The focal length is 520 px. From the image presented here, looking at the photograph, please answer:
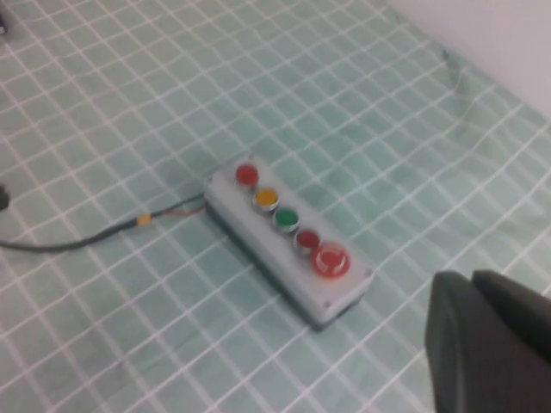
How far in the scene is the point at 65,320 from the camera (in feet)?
1.526

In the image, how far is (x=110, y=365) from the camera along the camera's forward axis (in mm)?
446

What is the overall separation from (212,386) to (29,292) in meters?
0.189

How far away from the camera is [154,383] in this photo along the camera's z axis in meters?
0.439

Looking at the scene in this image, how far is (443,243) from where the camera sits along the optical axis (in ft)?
1.709

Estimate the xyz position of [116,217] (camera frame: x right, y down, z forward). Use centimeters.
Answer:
(-15.2, 0.5, 52.2)

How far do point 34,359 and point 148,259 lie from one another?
12.7 cm

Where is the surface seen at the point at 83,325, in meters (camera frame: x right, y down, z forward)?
(-0.164, 0.100, 0.463)

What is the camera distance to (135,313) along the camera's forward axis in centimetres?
47.2

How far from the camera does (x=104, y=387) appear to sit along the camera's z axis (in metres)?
0.436

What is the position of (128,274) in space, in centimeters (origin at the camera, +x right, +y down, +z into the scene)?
(-13.2, 5.9, 49.2)

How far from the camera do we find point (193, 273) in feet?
1.628

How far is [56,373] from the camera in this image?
1.443ft

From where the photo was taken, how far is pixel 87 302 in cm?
47.5

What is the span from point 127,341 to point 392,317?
0.783 feet
